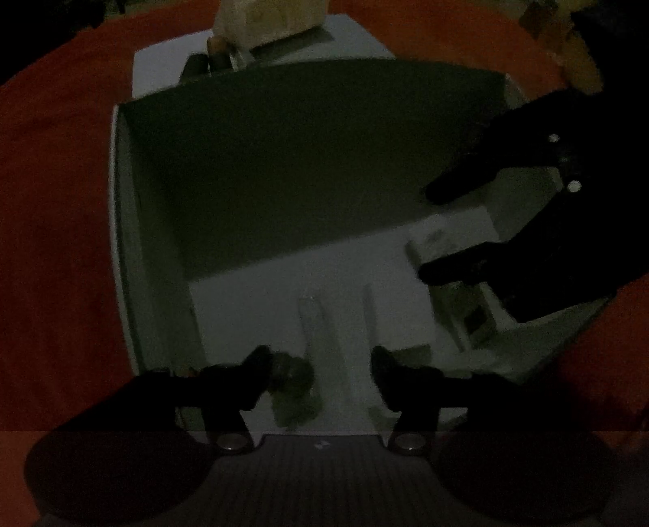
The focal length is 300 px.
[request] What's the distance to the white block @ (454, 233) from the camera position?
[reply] 293 millimetres
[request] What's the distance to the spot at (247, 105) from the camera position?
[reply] 188 millimetres
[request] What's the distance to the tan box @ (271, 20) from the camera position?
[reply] 269 millimetres
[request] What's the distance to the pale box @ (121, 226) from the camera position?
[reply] 127 millimetres
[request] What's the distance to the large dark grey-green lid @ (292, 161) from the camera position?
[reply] 282 millimetres
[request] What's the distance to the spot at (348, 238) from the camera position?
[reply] 271 millimetres
